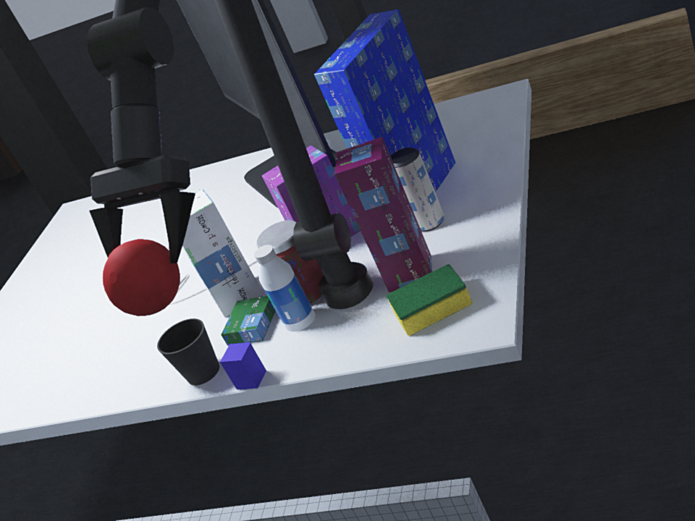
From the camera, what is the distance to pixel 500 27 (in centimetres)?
362.4

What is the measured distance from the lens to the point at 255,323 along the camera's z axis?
57.87 inches

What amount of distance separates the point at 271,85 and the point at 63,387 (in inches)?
25.39

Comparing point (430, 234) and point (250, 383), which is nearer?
point (250, 383)

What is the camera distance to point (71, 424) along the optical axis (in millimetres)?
1503

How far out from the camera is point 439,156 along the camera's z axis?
163.8cm

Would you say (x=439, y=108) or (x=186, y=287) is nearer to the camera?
(x=186, y=287)

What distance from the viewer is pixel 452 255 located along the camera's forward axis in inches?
57.45

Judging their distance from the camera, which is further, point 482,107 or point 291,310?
point 482,107

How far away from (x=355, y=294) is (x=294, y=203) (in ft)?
0.555

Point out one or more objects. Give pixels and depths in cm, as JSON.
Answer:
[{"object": "sponge", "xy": [429, 299], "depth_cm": 132.9}, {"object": "can", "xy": [418, 188], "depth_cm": 149.3}]

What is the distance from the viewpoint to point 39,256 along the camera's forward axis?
2044 mm

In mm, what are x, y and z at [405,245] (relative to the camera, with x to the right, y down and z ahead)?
(85, -22, 1395)

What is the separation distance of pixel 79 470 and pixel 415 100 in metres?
1.404

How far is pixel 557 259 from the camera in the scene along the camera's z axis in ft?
7.723

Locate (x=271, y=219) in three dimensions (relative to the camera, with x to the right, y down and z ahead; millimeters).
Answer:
(-142, -77, 1777)

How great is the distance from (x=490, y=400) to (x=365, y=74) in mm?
885

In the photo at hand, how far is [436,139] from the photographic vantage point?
1.629 metres
